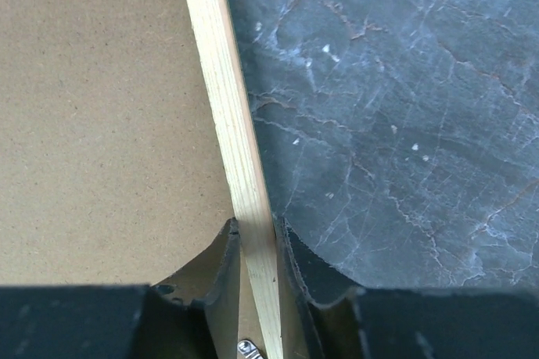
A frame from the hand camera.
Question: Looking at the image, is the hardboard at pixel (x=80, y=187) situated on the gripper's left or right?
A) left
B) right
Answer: A

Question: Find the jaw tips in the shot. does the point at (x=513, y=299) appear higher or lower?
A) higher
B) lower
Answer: B

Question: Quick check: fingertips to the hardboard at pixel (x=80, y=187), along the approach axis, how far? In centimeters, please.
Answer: 1.2 centimeters

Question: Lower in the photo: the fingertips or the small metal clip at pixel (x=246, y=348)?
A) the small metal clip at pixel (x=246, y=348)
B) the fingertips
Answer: A

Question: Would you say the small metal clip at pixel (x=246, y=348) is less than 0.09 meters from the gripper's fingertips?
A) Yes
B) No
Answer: A

